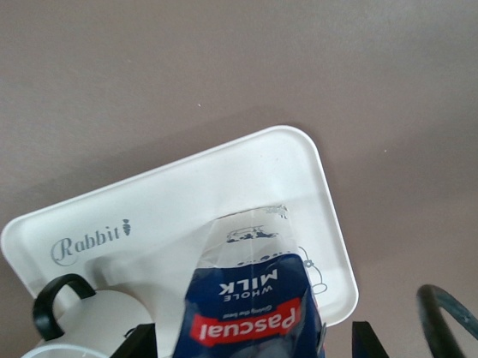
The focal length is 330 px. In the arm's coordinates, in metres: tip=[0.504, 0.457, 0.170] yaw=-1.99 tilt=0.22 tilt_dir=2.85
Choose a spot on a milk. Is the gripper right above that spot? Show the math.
Milk: at (249, 318)
Where the gripper would land: (254, 327)
Offset right in the picture ≈ -0.002 m
Offset up in the picture ≈ 0.009 m
Picture right, in the arm's axes = (cos(yaw), sin(yaw)) = (cos(-1.99), sin(-1.99)) = (-0.407, -0.913)
Picture up, in the arm's axes = (-sin(yaw), cos(yaw)) = (0.913, -0.407)
Move = offset right × picture right + offset up × picture up = -0.002 × (-0.407, -0.913) + 0.009 × (0.913, -0.407) = (0.009, -0.002) m
Goal = tip + move = (0.504, 0.457) + (0.009, -0.002) = (0.513, 0.455) m
Distance to move = √(0.009² + (-0.002)²) = 0.009 m
Lined up (within 0.02 m)? 0.009 < 0.02, so yes
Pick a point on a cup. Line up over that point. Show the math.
Cup: at (86, 335)
Where the gripper would land: (254, 327)
Offset right in the picture ≈ -0.141 m
Offset up in the picture ≈ -0.074 m
Picture right, in the arm's axes = (cos(yaw), sin(yaw)) = (cos(-1.99), sin(-1.99)) = (-0.407, -0.913)
Picture up, in the arm's axes = (-sin(yaw), cos(yaw)) = (0.913, -0.407)
Move = offset right × picture right + offset up × picture up = -0.141 × (-0.407, -0.913) + (-0.074) × (0.913, -0.407) = (-0.010, 0.159) m
Goal = tip + move = (0.504, 0.457) + (-0.010, 0.159) = (0.494, 0.616) m
Distance to move = √((-0.010)² + 0.159²) = 0.159 m
Lined up before the move (within 0.02 m)? 0.159 ≥ 0.02, so no
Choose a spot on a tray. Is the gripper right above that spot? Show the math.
Tray: at (258, 171)
Where the gripper would land: (254, 327)
Offset right in the picture ≈ 0.002 m
Offset up in the picture ≈ 0.042 m
Picture right, in the arm's axes = (cos(yaw), sin(yaw)) = (cos(-1.99), sin(-1.99)) = (-0.407, -0.913)
Picture up, in the arm's axes = (-sin(yaw), cos(yaw)) = (0.913, -0.407)
Move = offset right × picture right + offset up × picture up = 0.002 × (-0.407, -0.913) + 0.042 × (0.913, -0.407) = (0.038, -0.019) m
Goal = tip + move = (0.504, 0.457) + (0.038, -0.019) = (0.542, 0.438) m
Distance to move = √(0.038² + (-0.019)²) = 0.042 m
Lined up (within 0.02 m)? 0.042 ≥ 0.02, so no
